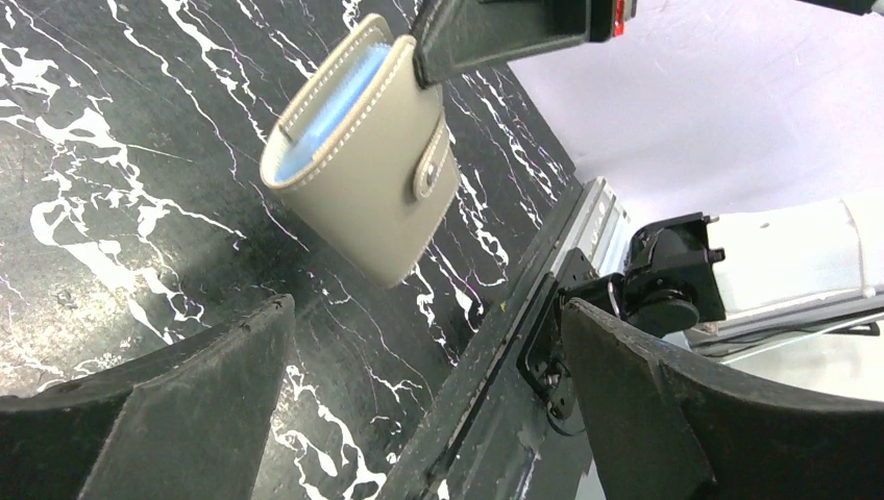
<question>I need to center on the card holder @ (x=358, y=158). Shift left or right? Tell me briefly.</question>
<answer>Horizontally, the card holder @ (x=358, y=158) is offset from the gripper to the left.</answer>
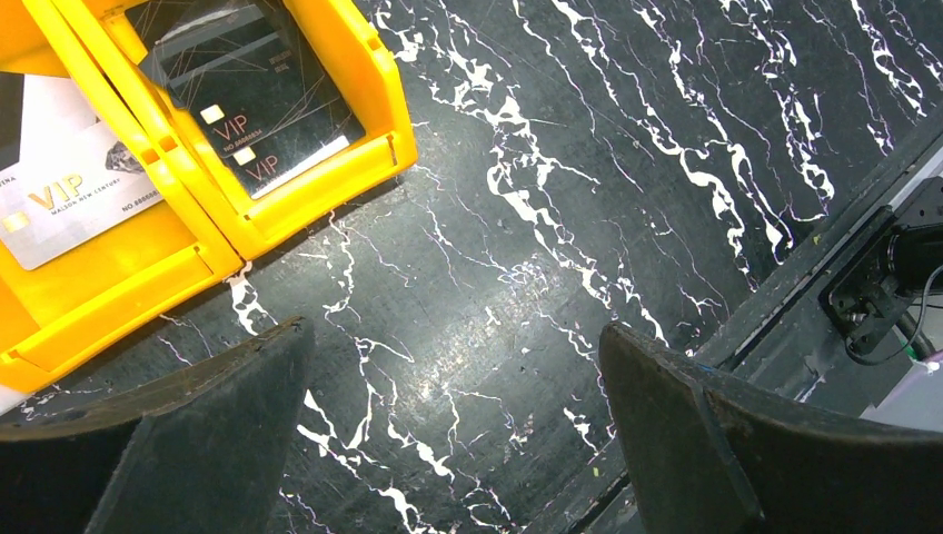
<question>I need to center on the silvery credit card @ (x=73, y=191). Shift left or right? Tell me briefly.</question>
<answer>Horizontally, the silvery credit card @ (x=73, y=191) is offset from the gripper to the left.</answer>
